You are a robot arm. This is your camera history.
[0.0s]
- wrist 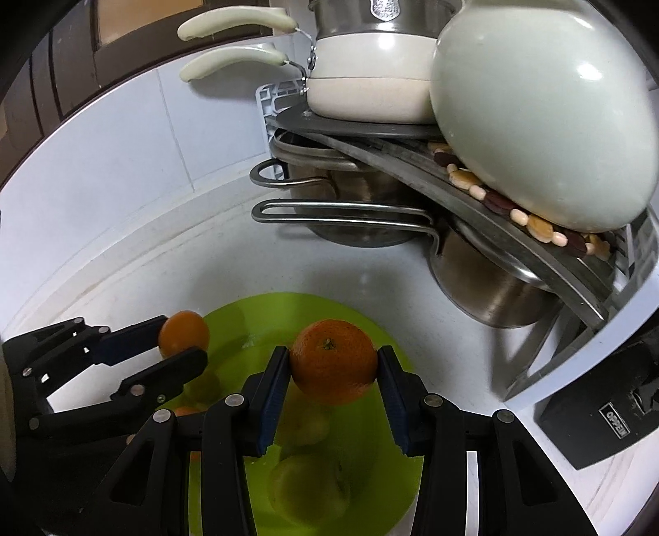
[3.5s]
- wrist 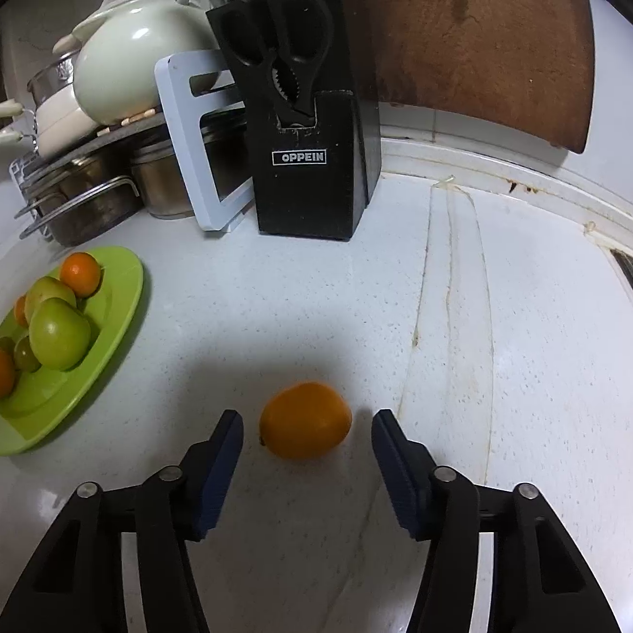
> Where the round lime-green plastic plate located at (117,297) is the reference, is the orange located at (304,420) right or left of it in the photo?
right
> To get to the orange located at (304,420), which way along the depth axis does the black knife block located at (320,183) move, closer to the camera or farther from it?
closer
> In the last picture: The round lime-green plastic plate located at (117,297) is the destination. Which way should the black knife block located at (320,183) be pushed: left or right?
left
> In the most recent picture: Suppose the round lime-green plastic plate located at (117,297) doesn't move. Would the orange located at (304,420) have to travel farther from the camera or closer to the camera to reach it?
farther
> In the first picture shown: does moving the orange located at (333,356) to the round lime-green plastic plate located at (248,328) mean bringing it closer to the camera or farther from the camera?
farther
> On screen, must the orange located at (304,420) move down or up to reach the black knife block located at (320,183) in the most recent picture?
up
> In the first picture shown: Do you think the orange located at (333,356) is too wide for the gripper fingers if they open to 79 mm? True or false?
false
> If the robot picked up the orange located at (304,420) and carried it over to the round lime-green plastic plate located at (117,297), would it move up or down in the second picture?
up
